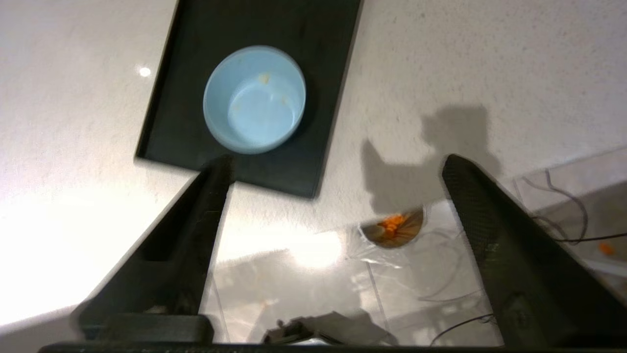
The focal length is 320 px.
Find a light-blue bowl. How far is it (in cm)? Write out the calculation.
Position in the image: (253, 99)
Edge pixels: (254, 46), (254, 153)
Apparent size = 153 - 46 = 107 px
Physical size ≈ 13.4 cm
Distance = focal length * physical size / apparent size = 320 * 13.4 / 107 = 40.1 cm
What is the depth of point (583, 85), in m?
0.38
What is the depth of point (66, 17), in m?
0.48
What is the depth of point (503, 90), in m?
0.39
